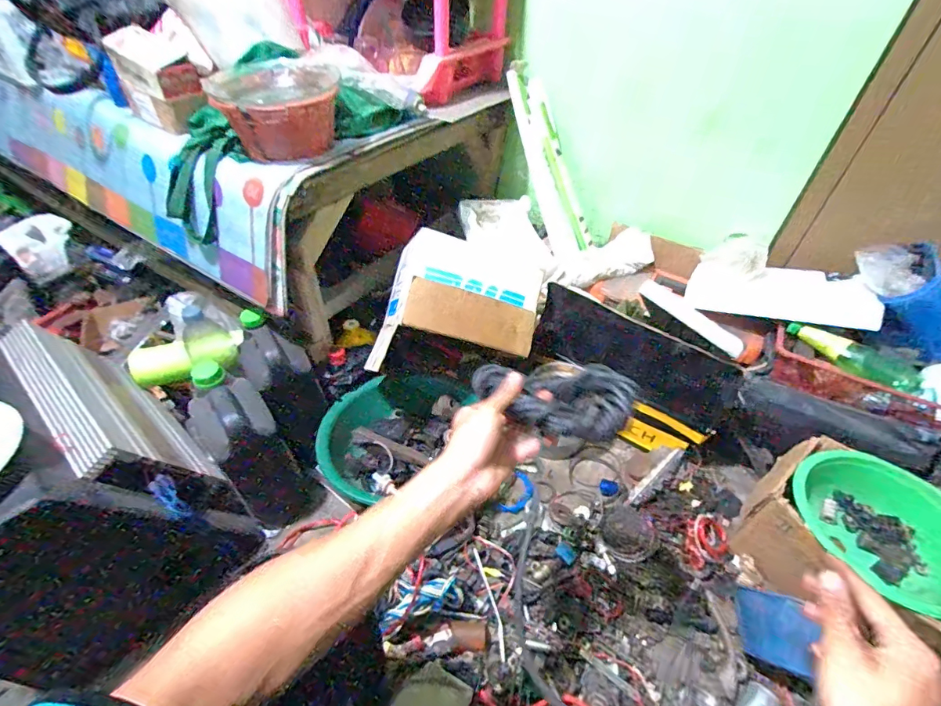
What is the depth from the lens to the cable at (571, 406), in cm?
44.8
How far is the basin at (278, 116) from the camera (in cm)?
71.7
